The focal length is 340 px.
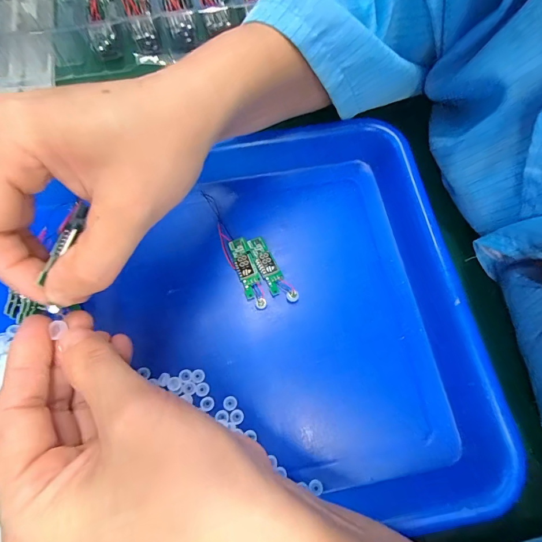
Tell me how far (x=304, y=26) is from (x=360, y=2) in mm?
59

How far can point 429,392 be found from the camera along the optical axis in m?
0.219

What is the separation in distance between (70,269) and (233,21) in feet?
0.916

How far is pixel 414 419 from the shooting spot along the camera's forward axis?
21.2 cm

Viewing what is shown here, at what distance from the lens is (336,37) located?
0.620 feet

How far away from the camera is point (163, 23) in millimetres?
285

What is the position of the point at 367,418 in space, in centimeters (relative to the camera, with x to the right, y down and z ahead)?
(6.2, 9.4, 21.9)

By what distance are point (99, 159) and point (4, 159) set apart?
2.8cm

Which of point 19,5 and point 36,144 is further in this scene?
point 19,5

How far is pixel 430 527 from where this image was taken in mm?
165

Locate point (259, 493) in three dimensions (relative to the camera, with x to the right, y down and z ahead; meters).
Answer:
(-0.004, 0.073, 0.113)

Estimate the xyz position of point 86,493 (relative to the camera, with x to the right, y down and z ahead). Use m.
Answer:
(-0.056, 0.068, 0.104)

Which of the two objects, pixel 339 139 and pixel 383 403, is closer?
pixel 383 403

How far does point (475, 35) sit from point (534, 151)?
0.256 ft

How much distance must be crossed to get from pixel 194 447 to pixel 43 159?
4.36 inches

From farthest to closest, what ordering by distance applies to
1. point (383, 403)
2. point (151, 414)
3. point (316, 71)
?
point (383, 403)
point (316, 71)
point (151, 414)

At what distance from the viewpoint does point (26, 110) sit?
11.5cm

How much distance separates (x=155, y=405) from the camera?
0.117 meters

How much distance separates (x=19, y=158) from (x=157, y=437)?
104mm

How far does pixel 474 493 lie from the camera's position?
0.565ft

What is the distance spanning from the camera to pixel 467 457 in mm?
189

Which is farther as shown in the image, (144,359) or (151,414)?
(144,359)

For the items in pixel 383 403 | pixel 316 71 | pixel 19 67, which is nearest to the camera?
pixel 316 71
